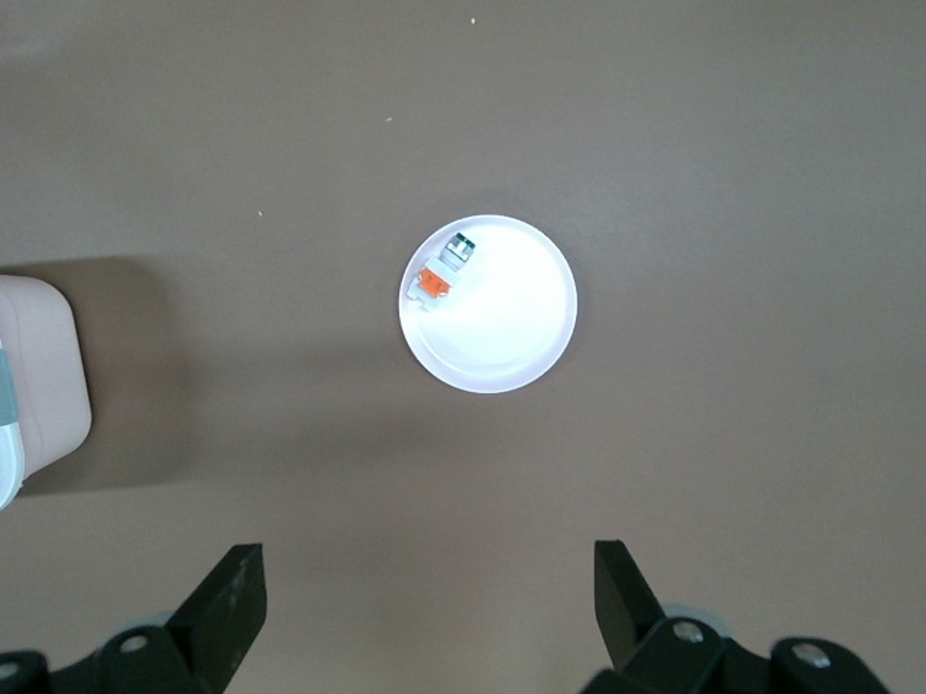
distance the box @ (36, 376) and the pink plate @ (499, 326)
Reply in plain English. The segment joining the box @ (36, 376) and the pink plate @ (499, 326) has a length of 17.8 in.
